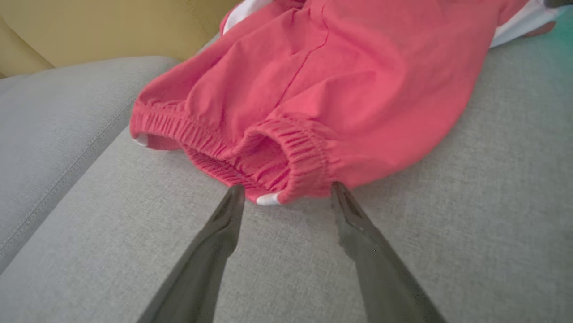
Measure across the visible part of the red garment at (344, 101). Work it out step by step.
Real size ≈ 21.0 cm
Endpoints: (136, 101), (467, 101)
Apparent size = 467 - 136 = 331 px
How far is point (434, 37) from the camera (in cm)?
13.6
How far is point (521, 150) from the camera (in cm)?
12.2
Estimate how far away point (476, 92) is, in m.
0.147
